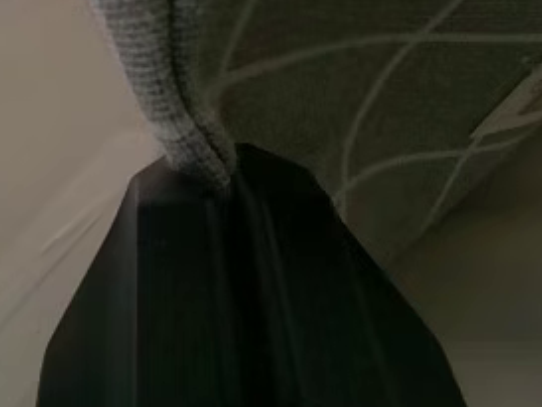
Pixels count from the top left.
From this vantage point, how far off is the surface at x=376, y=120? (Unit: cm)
12.8 centimetres
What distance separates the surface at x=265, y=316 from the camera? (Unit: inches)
2.7 inches
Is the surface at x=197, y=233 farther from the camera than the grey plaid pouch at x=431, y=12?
no
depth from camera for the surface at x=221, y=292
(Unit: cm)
6.9 centimetres
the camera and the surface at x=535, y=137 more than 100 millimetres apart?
yes
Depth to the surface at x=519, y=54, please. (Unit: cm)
14.0 centimetres
